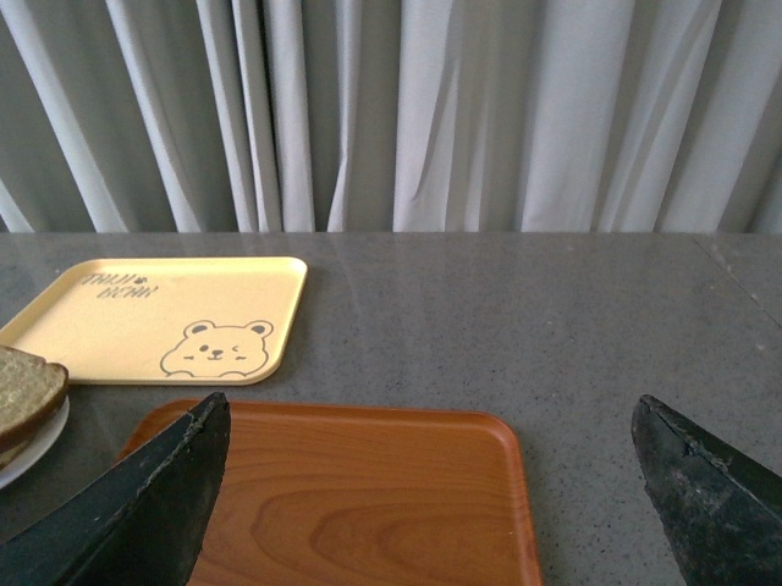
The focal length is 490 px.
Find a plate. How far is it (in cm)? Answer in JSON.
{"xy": [120, 320], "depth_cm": 53.8}
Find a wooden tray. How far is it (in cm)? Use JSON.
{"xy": [340, 495], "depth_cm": 34.9}
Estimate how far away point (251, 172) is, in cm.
66.3
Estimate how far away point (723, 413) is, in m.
0.408
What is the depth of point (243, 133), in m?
0.631
